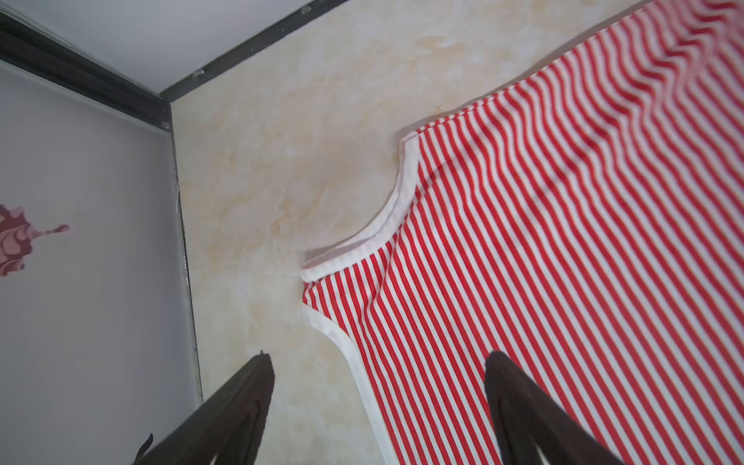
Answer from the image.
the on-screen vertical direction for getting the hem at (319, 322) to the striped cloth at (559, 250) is up
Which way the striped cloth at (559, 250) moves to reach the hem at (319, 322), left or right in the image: left.
